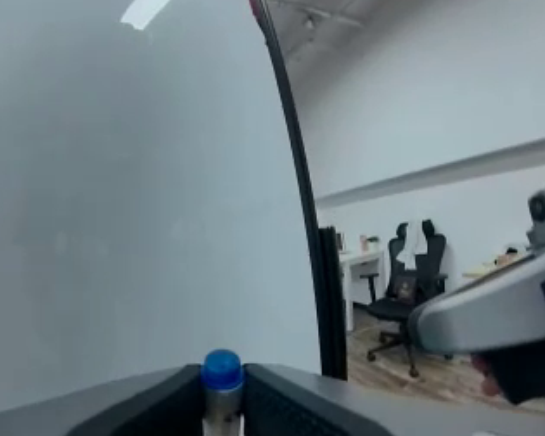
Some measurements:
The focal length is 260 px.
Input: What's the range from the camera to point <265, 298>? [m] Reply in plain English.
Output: About 0.25 m.
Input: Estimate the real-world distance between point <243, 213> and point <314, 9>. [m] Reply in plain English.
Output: Straight line: 2.95 m.
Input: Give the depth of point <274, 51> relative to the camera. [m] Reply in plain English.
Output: Estimated at 0.32 m.
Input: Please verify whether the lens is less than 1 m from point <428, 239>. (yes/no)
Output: No
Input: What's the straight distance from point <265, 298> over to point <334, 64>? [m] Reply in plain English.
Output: roughly 3.60 m
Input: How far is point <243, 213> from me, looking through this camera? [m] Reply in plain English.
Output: Roughly 0.25 m.
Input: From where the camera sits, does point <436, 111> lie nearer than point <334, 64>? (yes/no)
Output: Yes
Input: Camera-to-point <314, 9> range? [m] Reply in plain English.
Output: Around 2.29 m.
